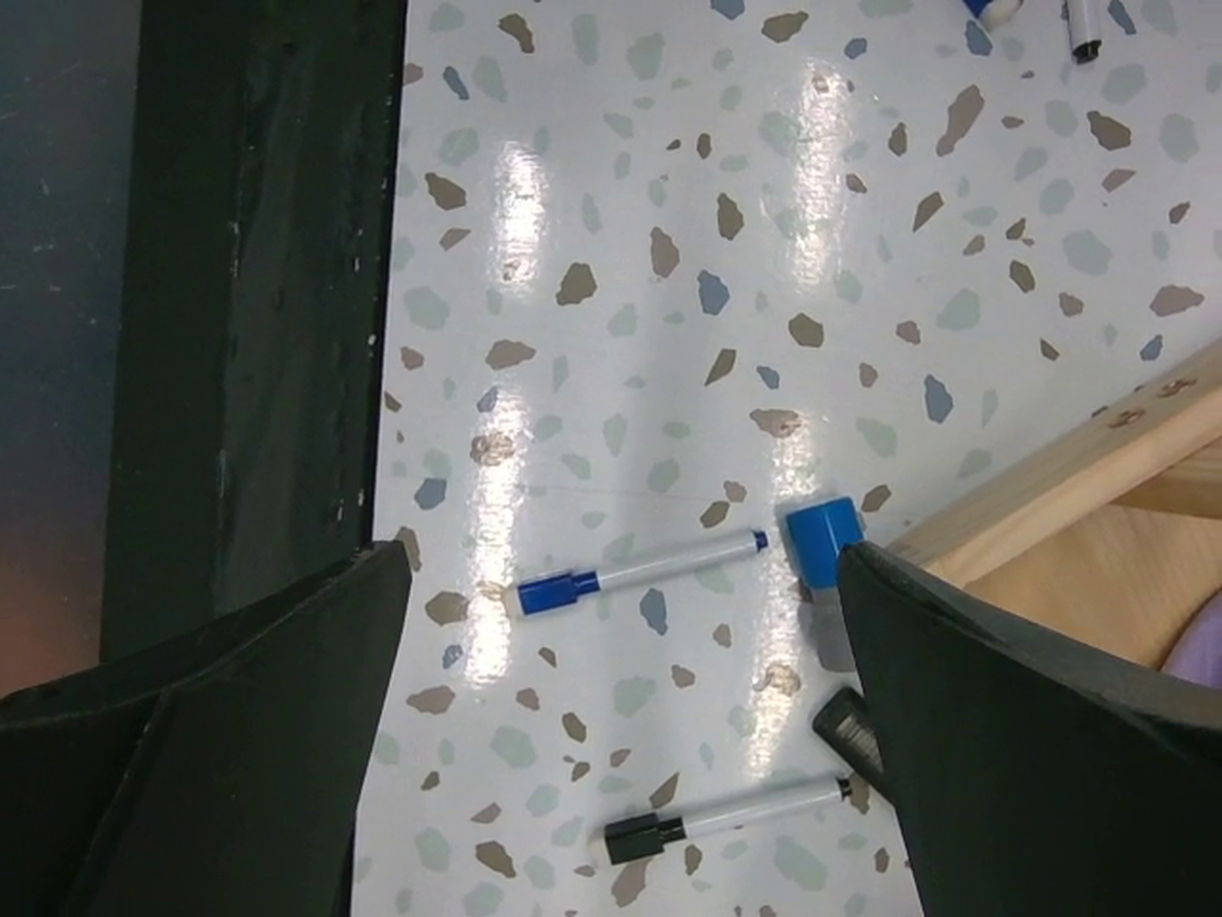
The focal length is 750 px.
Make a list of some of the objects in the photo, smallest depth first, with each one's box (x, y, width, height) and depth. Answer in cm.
1. wooden box: [890, 340, 332, 327], 30.2 cm
2. blue marker: [502, 529, 267, 88], 30.9 cm
3. black marker: [590, 776, 262, 89], 31.0 cm

